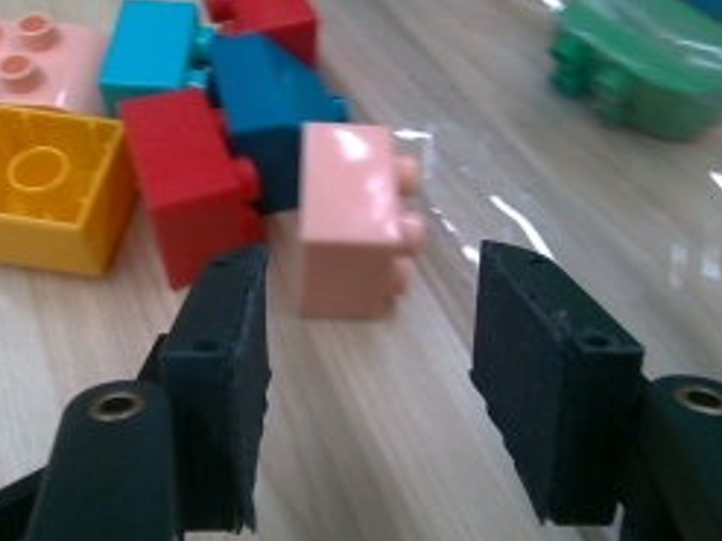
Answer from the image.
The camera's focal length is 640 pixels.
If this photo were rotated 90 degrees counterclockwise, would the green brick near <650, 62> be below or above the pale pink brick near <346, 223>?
above
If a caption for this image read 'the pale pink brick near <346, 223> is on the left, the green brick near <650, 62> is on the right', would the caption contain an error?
no
